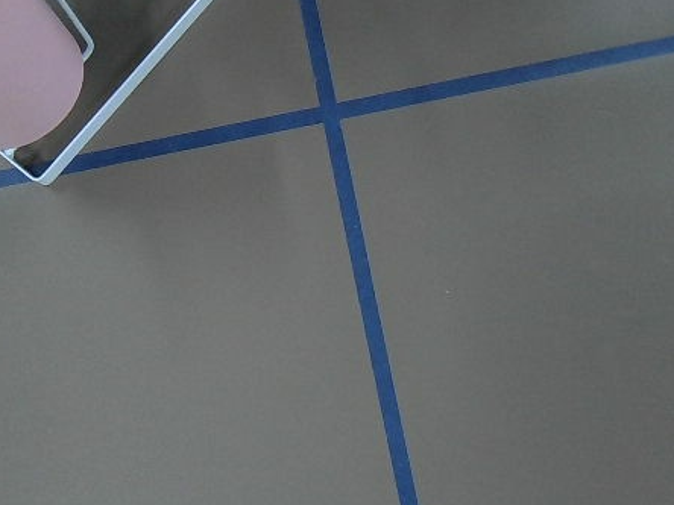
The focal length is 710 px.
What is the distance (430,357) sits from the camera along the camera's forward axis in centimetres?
40.2

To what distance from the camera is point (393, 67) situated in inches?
16.35

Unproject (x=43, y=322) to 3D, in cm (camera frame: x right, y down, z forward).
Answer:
(-16.9, 4.0, 39.6)

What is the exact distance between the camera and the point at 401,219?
408 mm

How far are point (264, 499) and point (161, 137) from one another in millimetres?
216

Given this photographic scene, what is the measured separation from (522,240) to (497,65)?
10.2 centimetres

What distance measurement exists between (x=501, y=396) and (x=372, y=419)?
0.242 ft

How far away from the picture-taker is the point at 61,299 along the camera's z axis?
0.398 meters

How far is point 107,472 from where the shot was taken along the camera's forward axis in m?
0.390

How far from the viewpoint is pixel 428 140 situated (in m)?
0.412

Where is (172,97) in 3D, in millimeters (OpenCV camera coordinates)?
(-96, -90, 410)

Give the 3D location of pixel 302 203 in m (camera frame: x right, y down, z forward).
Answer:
(-0.020, -0.028, 0.407)

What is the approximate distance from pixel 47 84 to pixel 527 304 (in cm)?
27.7

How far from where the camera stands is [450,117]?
414mm

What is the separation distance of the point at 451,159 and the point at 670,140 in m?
0.125

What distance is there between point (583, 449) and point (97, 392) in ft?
0.907

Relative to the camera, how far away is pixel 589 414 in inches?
15.81

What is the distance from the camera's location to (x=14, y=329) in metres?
0.396
